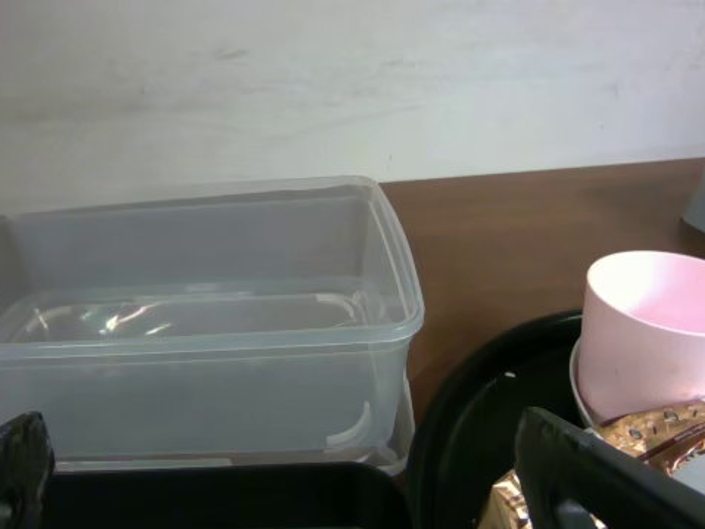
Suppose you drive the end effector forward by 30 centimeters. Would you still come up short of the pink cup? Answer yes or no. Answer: No
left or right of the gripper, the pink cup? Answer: Right
